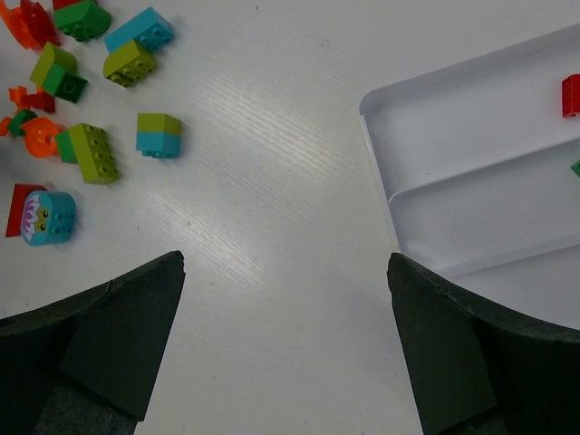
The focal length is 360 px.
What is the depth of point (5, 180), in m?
0.440
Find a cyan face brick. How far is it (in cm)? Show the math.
Location: (46, 217)
Edge pixels: (46, 244), (50, 192)
Apparent span = √((50 − 46)² + (244 − 192)²) = 52 px
True span ≈ 5.8 cm
Distance = focal length × true span ÷ apparent span = 360 × 5.8 ÷ 52 = 40.2 cm
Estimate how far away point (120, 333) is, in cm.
9.7
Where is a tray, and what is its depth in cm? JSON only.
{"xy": [472, 117], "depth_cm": 31.9}
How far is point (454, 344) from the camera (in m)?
0.085
